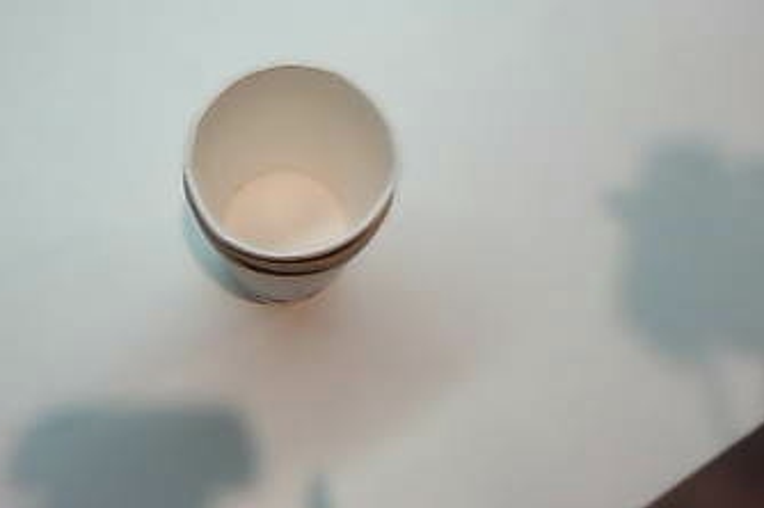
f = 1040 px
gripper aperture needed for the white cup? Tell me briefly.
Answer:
Roughly 3.0 inches.
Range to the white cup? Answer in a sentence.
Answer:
It's 16.6 inches away.
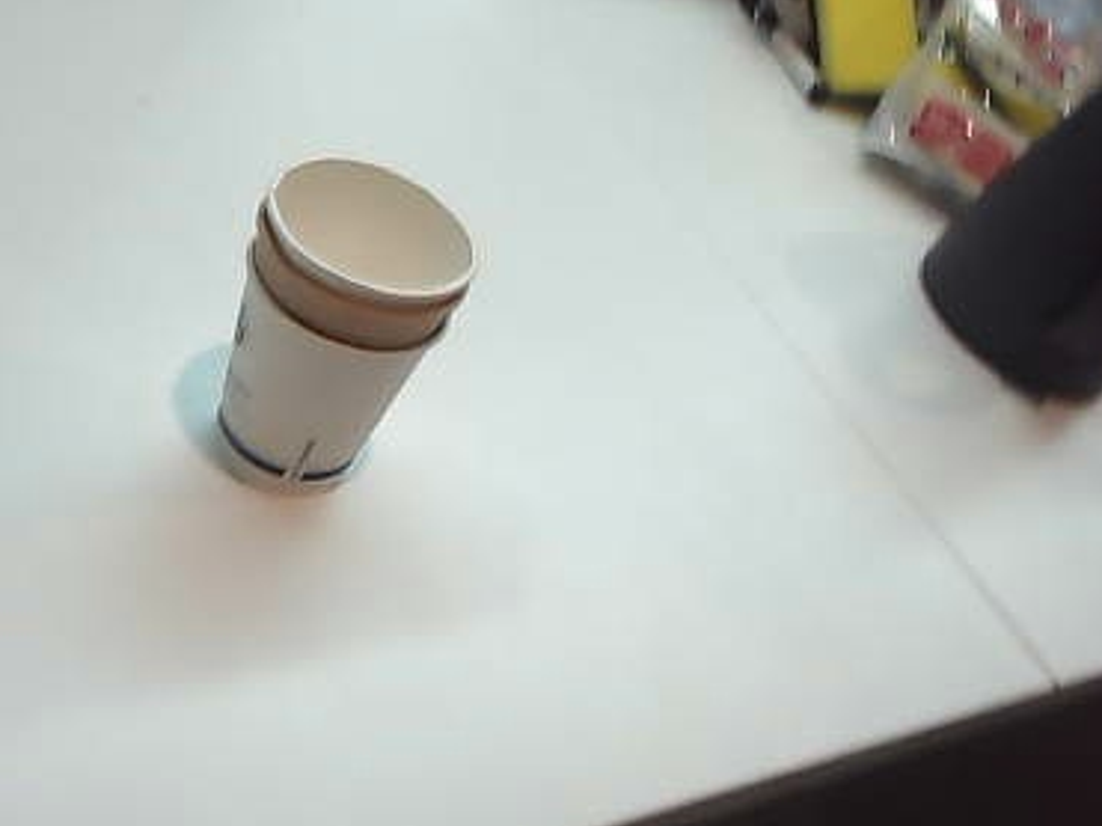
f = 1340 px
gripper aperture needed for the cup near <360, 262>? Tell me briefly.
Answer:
Roughly 2.4 inches.
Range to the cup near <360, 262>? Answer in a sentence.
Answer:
It's 17.3 inches away.
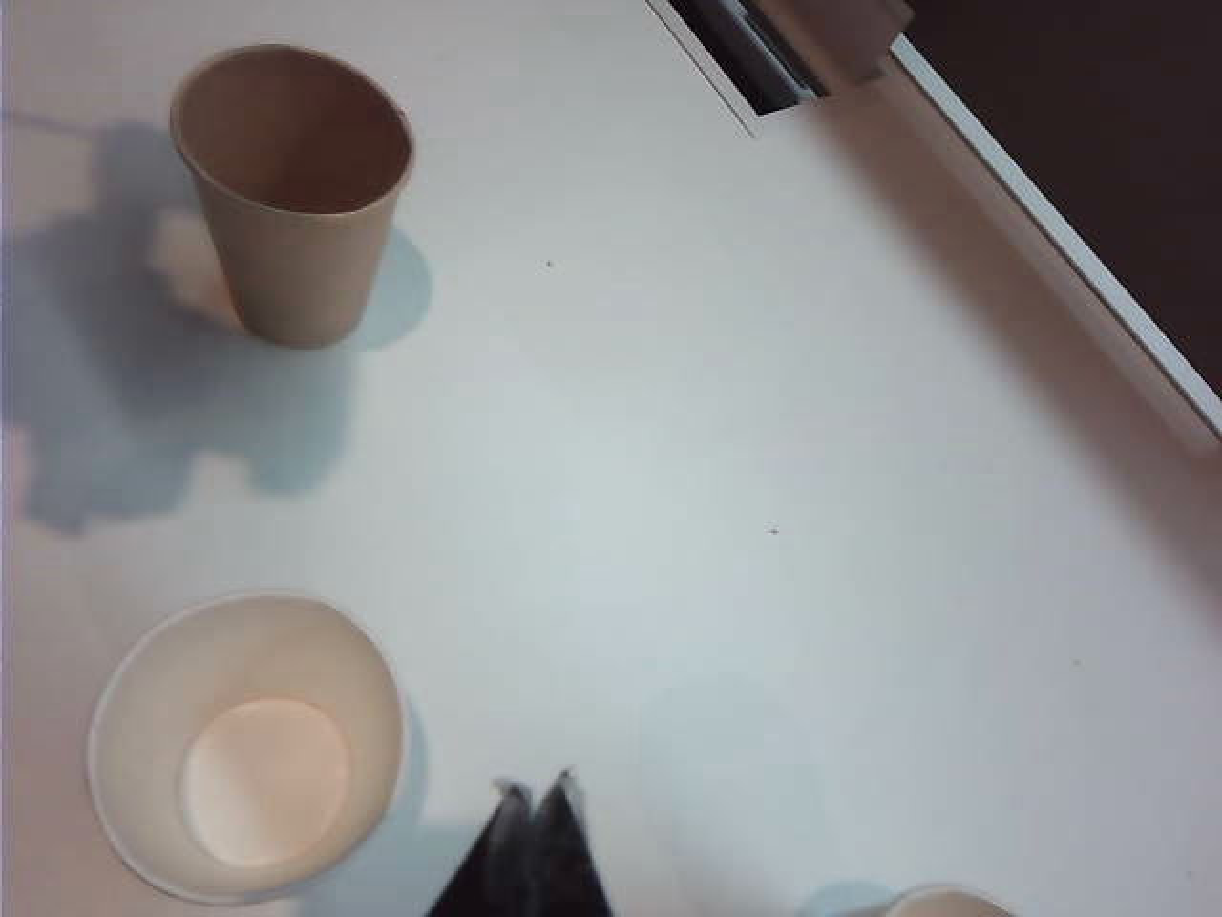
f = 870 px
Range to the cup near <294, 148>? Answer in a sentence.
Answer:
It's 12.8 inches away.
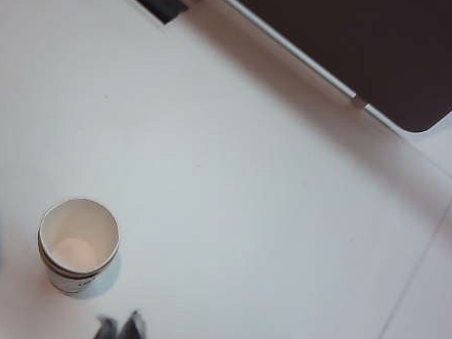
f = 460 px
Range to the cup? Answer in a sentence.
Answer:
It's 19.9 inches away.
